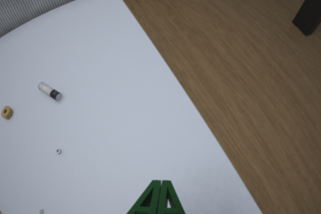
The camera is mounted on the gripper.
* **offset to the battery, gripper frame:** left: 26 centimeters; up: 0 centimeters; forward: 24 centimeters
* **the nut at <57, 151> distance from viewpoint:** 29 centimeters
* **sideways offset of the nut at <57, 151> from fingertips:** left: 21 centimeters
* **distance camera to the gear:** 30 centimeters
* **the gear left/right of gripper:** left
